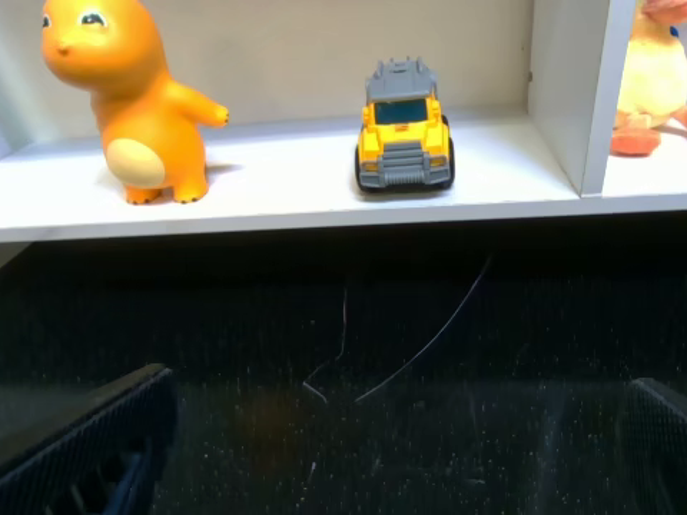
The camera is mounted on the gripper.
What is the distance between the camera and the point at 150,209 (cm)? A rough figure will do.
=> Around 34 centimetres
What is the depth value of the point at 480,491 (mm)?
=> Around 226 millimetres
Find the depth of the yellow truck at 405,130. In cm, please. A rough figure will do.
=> Around 28 centimetres
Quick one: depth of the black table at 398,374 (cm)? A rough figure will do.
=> Around 30 centimetres
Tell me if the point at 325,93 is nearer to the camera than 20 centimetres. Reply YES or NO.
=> NO
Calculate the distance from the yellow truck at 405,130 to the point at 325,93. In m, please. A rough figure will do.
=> Around 0.20 metres
